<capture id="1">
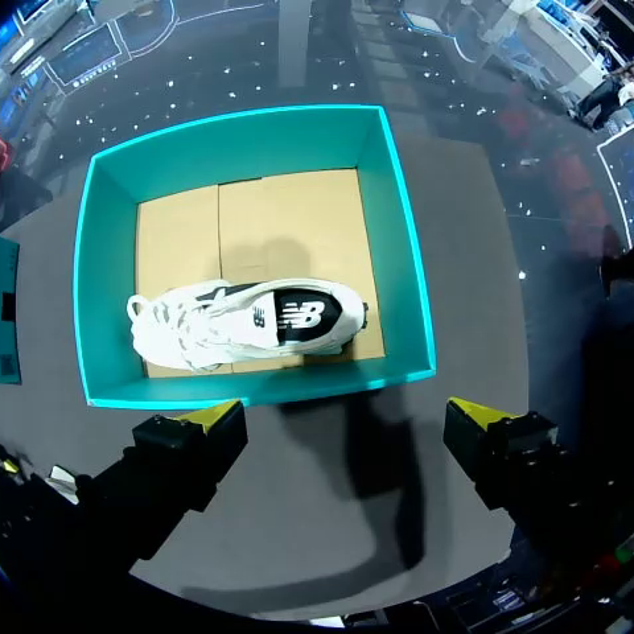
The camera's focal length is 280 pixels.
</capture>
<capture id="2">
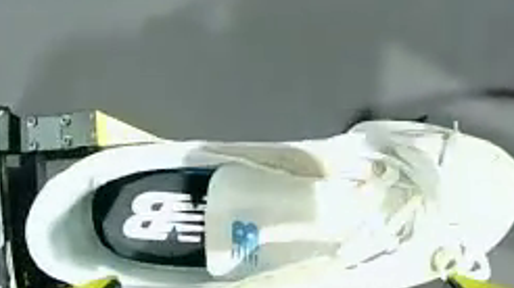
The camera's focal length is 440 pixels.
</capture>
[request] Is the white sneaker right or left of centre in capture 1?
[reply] left
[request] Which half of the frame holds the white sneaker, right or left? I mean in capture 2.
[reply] right
